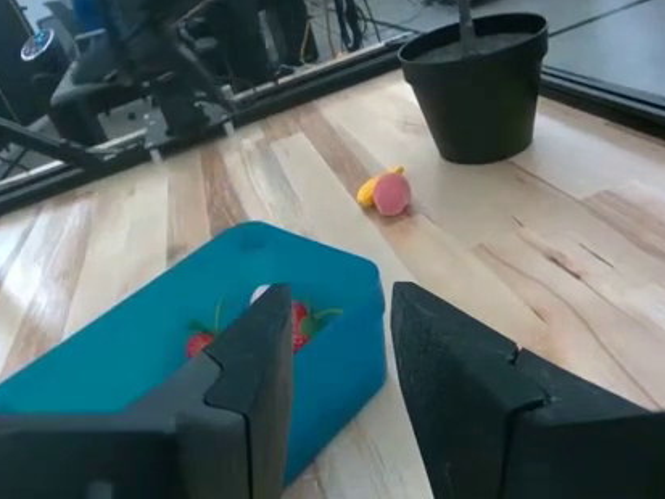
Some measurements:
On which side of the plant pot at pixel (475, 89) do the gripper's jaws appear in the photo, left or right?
left
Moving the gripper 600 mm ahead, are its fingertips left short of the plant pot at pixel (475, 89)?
Nope.
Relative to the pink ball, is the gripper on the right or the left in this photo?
left
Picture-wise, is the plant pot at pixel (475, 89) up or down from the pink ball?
up
